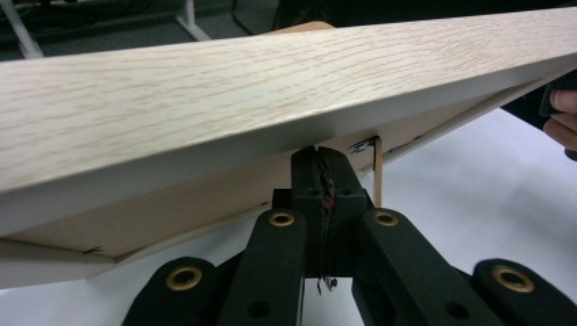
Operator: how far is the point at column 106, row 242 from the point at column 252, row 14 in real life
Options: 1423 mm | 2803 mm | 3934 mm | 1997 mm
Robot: 1997 mm
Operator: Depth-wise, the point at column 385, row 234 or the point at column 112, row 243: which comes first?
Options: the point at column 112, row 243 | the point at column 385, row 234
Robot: the point at column 385, row 234
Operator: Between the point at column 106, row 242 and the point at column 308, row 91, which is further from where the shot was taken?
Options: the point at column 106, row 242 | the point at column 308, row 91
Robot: the point at column 106, row 242
